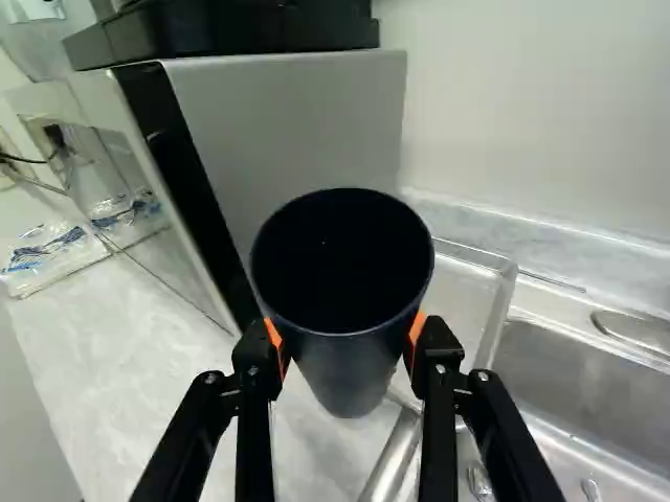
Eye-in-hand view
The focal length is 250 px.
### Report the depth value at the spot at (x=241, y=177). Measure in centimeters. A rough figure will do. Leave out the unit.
20

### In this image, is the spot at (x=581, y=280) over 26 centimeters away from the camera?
yes

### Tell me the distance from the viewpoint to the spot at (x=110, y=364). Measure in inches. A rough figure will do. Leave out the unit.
14

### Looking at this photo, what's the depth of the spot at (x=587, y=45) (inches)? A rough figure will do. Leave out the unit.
12

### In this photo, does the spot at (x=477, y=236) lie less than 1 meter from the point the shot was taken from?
yes

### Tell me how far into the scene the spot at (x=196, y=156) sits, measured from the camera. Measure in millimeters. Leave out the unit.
172

